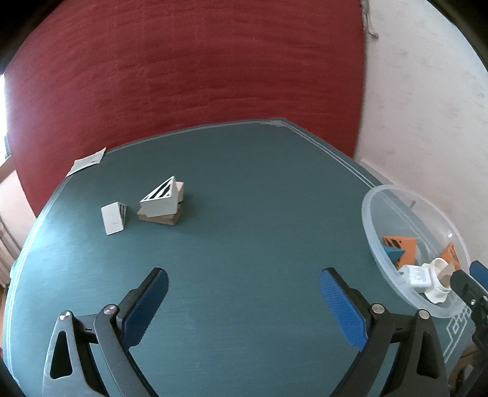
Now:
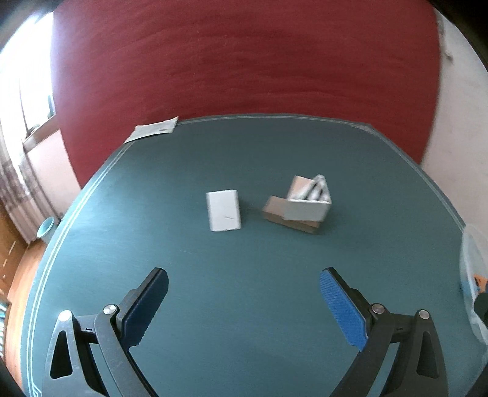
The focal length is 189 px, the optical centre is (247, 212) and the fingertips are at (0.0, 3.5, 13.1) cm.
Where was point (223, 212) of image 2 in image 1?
[111, 220]
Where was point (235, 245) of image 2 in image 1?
[119, 244]
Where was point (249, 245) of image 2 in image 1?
[128, 243]
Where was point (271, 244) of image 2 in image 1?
[144, 239]
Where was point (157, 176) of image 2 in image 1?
[82, 202]
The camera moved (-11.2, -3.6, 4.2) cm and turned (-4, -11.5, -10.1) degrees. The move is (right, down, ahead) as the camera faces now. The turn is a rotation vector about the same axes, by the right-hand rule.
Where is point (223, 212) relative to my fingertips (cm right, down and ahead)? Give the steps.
Match in image 1: (111, 220)
Lens distortion: too large to triangulate
Depth ≈ 21.8 cm
Right of the camera = (x - centre x) × depth / focal length = (223 - 247) × 21.8 / 189 = -2.8 cm
Down from the camera = (y - centre y) × depth / focal length = (212 - 212) × 21.8 / 189 = 0.0 cm
Offset = (right, down, depth) - fingertips = (-2.8, 0.0, 21.8) - (0.0, 3.5, 13.1) = (-2.8, -3.5, 8.7) cm
Between the fingers? no
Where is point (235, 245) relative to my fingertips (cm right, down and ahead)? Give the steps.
Match in image 1: (119, 244)
Lens distortion: too large to triangulate
Depth ≈ 20.1 cm
Right of the camera = (x - centre x) × depth / focal length = (235 - 247) × 20.1 / 189 = -1.3 cm
Down from the camera = (y - centre y) × depth / focal length = (245 - 212) × 20.1 / 189 = 3.5 cm
Offset = (right, down, depth) - fingertips = (-1.3, 3.5, 20.1) - (0.0, 3.5, 13.1) = (-1.3, 0.0, 7.0) cm
Between the fingers? no
